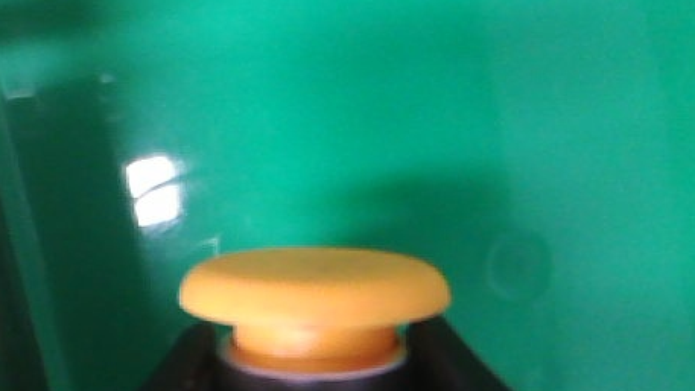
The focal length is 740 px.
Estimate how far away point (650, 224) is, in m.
0.178
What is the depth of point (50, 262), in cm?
16.7
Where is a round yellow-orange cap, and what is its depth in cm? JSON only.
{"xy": [306, 309], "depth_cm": 9.1}
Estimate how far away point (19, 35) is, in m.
0.166
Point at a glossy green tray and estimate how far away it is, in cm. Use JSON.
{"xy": [496, 54], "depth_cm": 17.5}
